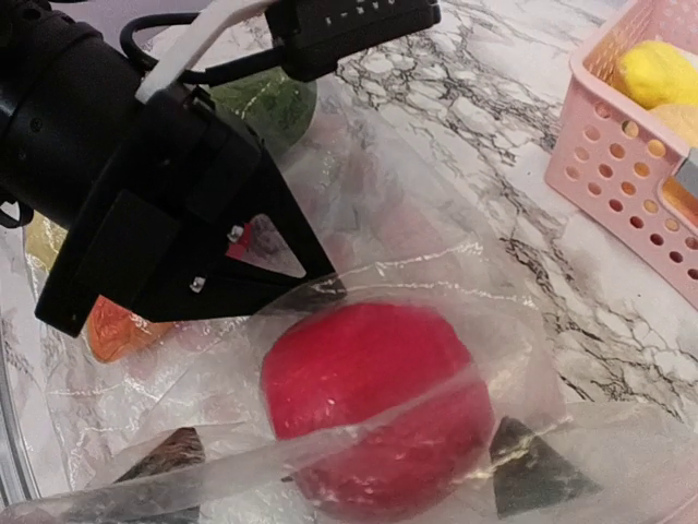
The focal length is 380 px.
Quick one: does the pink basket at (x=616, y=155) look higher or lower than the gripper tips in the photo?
higher
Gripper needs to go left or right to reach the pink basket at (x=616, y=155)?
right
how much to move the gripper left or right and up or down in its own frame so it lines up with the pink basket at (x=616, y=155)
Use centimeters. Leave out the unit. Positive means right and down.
(12.8, -6.9)
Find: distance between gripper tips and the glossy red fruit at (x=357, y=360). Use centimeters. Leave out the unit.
2.6
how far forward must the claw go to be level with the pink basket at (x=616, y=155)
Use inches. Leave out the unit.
3.4
